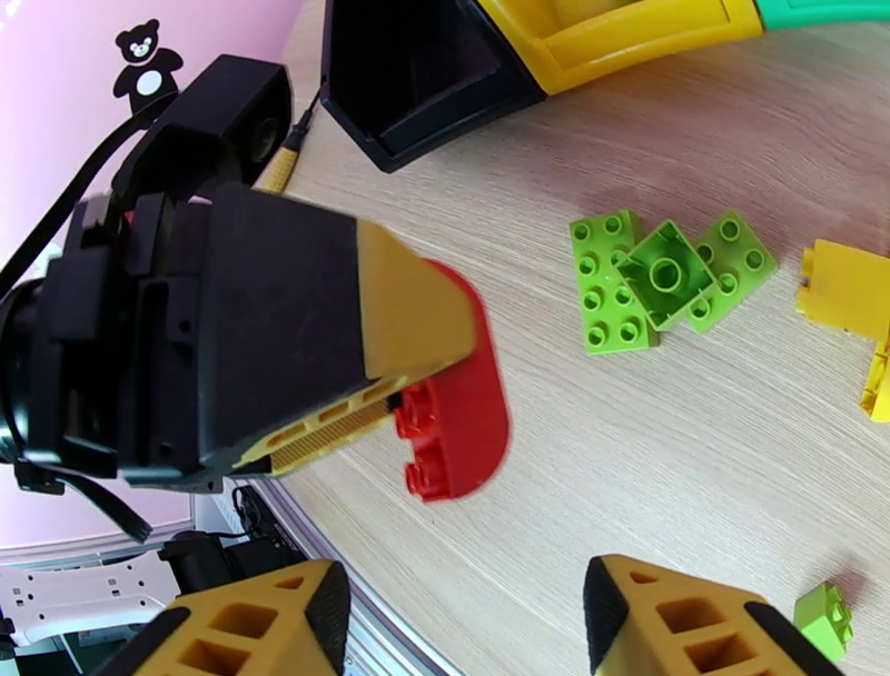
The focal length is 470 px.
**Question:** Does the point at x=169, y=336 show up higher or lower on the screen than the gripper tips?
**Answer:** higher

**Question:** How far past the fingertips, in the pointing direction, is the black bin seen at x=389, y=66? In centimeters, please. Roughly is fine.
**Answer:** 28 cm

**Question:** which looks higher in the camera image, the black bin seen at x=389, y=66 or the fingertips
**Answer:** the black bin seen at x=389, y=66

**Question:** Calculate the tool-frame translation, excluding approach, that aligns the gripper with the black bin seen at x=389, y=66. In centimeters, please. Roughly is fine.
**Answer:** left by 5 cm, up by 13 cm

